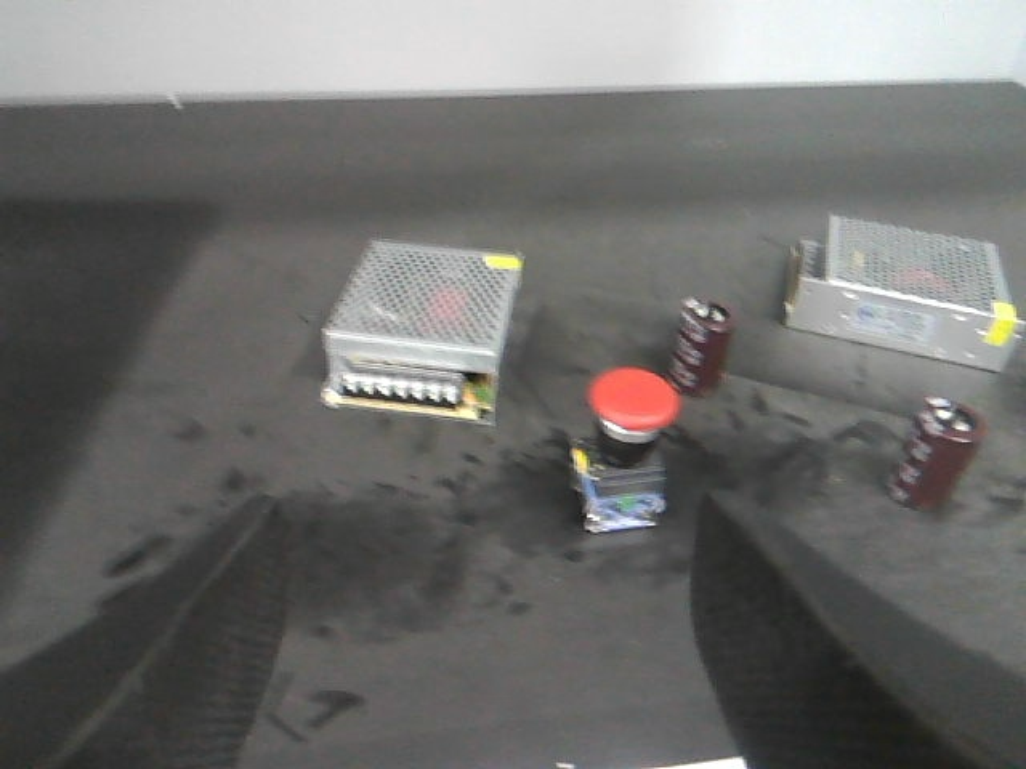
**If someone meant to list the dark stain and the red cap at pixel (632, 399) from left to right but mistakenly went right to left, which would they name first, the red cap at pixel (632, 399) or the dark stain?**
The red cap

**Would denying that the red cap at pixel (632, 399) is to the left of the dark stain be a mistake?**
No

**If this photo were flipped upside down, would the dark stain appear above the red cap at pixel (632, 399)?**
Yes

